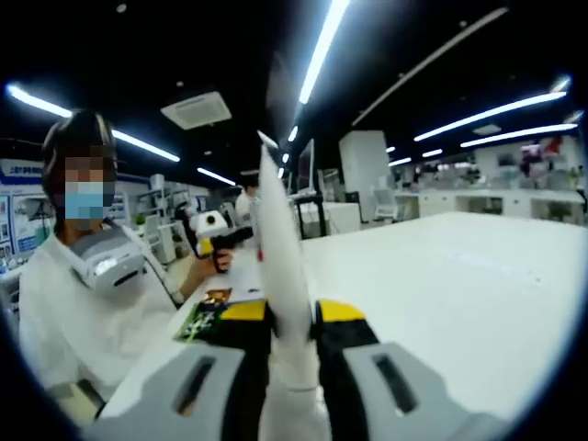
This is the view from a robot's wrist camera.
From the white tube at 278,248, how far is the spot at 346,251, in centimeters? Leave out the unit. 46.4
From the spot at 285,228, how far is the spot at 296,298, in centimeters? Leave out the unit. 3.8
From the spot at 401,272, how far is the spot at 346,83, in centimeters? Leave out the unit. 324.5
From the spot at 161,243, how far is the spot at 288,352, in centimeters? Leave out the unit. 392.2
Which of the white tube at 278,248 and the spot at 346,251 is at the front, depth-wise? white tube at 278,248
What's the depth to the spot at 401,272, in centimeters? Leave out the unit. 31.6
